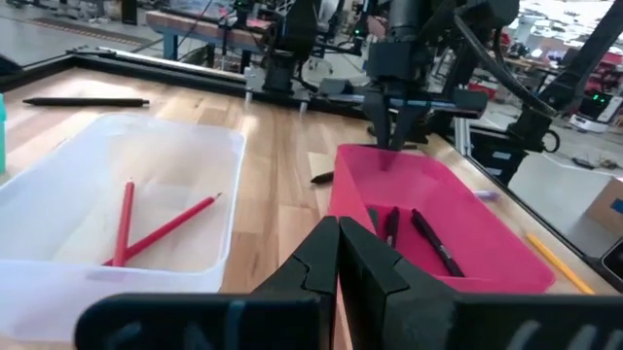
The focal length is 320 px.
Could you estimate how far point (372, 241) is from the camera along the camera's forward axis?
82mm

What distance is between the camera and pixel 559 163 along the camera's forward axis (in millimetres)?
3869

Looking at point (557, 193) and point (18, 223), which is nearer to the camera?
point (18, 223)

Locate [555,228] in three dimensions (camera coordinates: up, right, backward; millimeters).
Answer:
(-71, 334, -432)

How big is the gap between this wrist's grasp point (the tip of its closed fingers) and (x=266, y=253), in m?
0.174

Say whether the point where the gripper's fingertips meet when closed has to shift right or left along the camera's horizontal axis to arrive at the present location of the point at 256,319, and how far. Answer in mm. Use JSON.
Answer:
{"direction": "left", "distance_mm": 16}

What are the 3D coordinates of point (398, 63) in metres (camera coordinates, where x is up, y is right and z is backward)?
(0.126, 0.094, -0.347)

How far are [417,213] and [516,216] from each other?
0.181 m

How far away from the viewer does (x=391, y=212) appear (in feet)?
1.195

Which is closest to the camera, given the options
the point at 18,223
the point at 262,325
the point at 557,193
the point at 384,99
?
the point at 262,325

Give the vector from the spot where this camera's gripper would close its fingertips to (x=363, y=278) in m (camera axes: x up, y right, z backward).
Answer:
(-0.004, 0.001, 0.038)

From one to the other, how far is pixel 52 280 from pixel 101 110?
375mm

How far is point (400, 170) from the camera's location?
1.206 ft

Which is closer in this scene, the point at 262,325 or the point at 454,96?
the point at 262,325

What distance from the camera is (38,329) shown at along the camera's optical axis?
16.9 cm

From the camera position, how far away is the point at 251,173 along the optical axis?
0.382m

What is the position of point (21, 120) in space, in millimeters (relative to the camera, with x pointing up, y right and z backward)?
(69, -349, -373)

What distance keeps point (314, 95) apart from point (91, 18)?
552.4cm

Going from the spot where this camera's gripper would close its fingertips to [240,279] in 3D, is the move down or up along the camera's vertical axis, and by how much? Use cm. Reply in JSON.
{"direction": "down", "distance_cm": 5.8}

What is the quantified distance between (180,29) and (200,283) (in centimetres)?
168.5

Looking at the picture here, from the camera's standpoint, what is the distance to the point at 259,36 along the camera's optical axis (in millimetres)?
1610

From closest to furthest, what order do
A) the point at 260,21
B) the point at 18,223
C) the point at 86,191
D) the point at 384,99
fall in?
the point at 18,223, the point at 86,191, the point at 384,99, the point at 260,21

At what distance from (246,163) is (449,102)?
0.250m

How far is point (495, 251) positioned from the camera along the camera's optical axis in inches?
10.42

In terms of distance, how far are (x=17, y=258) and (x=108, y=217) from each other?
77mm

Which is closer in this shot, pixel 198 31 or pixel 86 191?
pixel 86 191

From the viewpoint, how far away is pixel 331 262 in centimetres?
7.0
